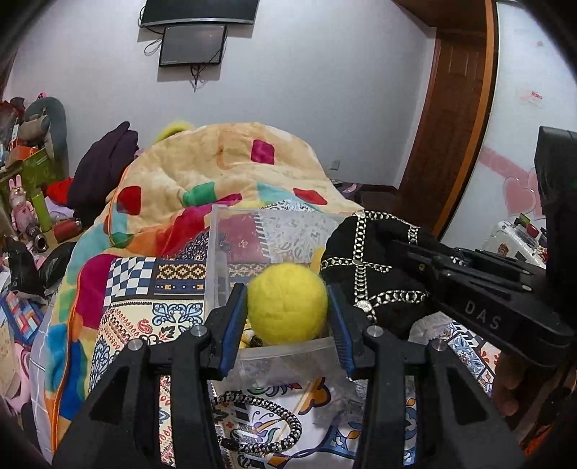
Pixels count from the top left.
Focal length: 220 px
Out of the spot at (x=453, y=294) and the spot at (x=364, y=136), which one is the farther away?
Checking the spot at (x=453, y=294) against the spot at (x=364, y=136), the farther from the camera turns out to be the spot at (x=364, y=136).
Okay, the black fabric seen at (x=375, y=259) versus the spot at (x=280, y=61): which one's closer to the camera?
Of the black fabric seen at (x=375, y=259) and the spot at (x=280, y=61), the lower depth value goes to the black fabric seen at (x=375, y=259).
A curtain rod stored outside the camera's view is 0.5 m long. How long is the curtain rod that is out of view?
The curtain rod is 0.5 m long.
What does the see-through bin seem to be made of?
Clear plastic
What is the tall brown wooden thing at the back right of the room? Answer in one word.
Door
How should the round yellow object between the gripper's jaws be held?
Gently, without squeezing hard
For this image, determine the depth of the spot at (x=430, y=176). Round it.
In camera coordinates, the spot at (x=430, y=176) has a depth of 174 cm.
Please compare the patterned quilt seen at (x=141, y=285) and the fuzzy yellow ball seen at (x=286, y=302) and say which is nearer to the camera.
Between the patterned quilt seen at (x=141, y=285) and the fuzzy yellow ball seen at (x=286, y=302), the lens is nearest to the fuzzy yellow ball.
